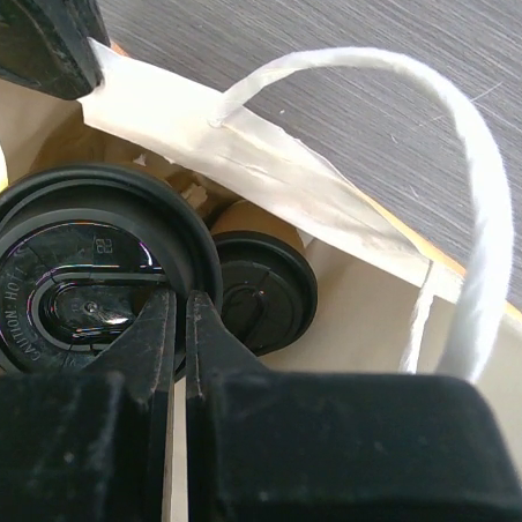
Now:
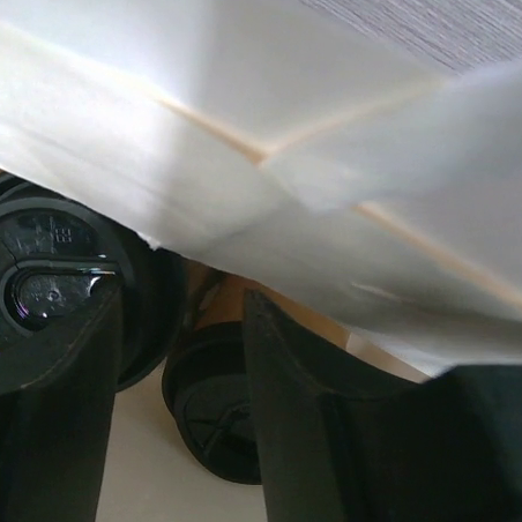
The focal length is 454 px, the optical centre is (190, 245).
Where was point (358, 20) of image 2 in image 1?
[289, 37]
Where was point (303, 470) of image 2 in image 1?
on the gripper
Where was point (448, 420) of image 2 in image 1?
on the gripper
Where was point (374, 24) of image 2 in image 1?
[301, 41]
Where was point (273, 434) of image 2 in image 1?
on the gripper
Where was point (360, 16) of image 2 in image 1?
[291, 35]
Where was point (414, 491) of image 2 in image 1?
on the gripper
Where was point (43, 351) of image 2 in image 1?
on the gripper
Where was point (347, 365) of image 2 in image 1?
on the gripper
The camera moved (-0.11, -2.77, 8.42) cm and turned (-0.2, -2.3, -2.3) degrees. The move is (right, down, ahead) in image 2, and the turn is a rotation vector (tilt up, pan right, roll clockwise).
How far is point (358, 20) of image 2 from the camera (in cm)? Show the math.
Match in image 1: (289, 37)
Lens distortion: small
Without the rotation = (289, 37) rotated by (0.2, 2.3, 2.3) degrees = (317, 38)
Disparity in x = 317 - 358 = -41 px
Pixels from centre = 317 - 190 = 127 px
Depth = (focal length × move right - pixels from centre × move ahead) / disparity = (454 × (-0.11) - 127 × 8.42) / (-41) = (-49.94 - 1069.34) / (-41) = -1119.28 / (-41) = 27.3 cm
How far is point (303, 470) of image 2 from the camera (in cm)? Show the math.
Match in image 1: it moves with the camera, so can't triangulate
Depth ≈ 7.4 cm
